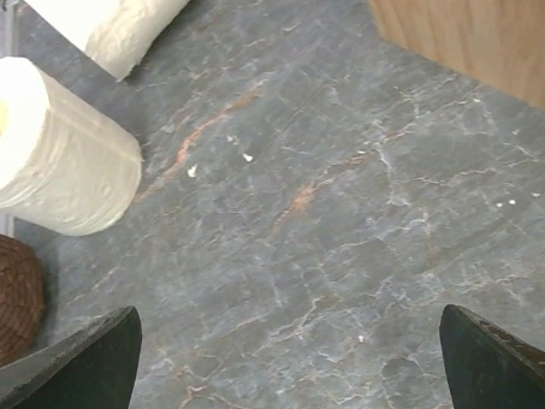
> So in this frame, is the gripper off to the left or the right of the roll at (35, 156)?
right
> Is a 0.3 m forward movement of the gripper going to undershoot the roll at (35, 156) with the fingertips?
no
